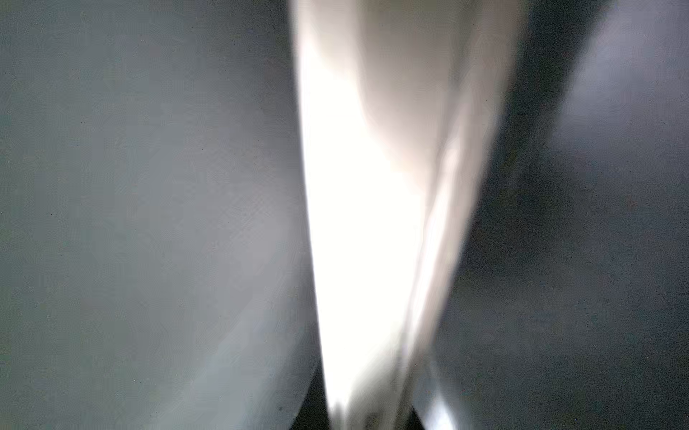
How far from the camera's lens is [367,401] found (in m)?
0.062

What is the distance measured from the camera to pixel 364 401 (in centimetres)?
8.2

